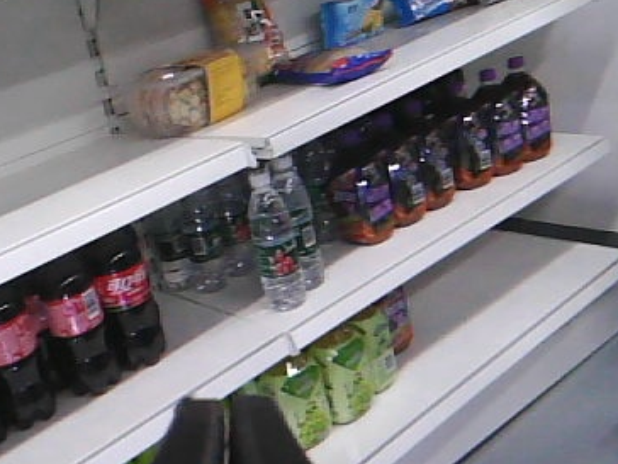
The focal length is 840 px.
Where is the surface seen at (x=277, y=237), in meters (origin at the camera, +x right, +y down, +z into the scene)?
(-0.047, 0.008, 1.262)

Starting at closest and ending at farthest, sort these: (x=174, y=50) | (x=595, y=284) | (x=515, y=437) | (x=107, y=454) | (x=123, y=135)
(x=107, y=454) < (x=123, y=135) < (x=174, y=50) < (x=515, y=437) < (x=595, y=284)

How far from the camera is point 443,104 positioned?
1.598 metres

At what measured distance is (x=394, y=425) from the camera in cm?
140.0

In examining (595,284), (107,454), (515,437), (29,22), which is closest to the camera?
(107,454)

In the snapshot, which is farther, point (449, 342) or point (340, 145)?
point (449, 342)

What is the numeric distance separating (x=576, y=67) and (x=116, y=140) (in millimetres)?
1127

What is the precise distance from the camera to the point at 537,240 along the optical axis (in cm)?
195.9

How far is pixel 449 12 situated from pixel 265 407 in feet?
5.573

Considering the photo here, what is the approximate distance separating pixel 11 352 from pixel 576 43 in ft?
4.662

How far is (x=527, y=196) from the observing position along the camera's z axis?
1.590 metres

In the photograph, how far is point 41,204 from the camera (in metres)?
1.047

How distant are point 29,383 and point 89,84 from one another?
0.496 metres

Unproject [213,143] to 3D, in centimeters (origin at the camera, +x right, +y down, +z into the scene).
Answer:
(-13.2, -12.2, 115.5)

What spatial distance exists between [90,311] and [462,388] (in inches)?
26.98

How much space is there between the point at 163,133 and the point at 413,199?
19.07 inches

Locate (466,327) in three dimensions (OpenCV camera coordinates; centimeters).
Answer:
(29.9, 18.4, 165.3)

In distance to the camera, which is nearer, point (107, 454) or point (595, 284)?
point (107, 454)

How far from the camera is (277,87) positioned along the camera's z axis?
1.393 metres

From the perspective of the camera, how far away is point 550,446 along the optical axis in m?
1.560

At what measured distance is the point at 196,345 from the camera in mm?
1248

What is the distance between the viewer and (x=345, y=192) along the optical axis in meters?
1.438

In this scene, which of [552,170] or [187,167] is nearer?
[187,167]
